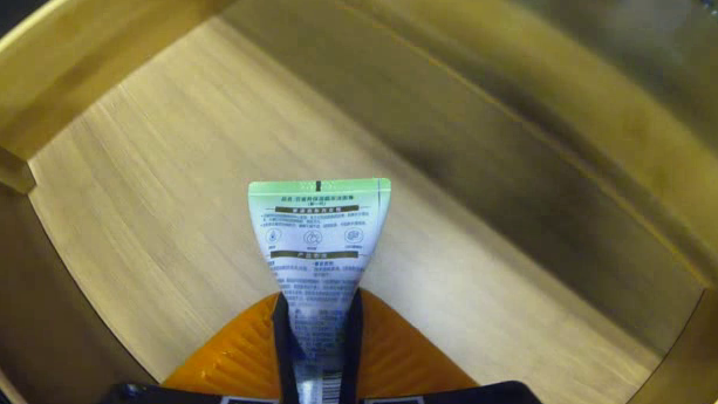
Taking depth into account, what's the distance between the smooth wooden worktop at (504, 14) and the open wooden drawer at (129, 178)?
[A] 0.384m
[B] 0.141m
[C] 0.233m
C
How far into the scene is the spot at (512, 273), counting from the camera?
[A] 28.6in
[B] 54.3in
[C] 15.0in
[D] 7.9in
D
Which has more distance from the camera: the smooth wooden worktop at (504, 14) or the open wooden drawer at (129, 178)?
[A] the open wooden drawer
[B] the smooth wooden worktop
A
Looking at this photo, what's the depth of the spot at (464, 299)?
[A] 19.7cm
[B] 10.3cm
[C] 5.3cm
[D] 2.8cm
A
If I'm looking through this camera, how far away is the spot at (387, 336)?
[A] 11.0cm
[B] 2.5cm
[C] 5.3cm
A
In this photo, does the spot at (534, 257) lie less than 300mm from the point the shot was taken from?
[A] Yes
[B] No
A
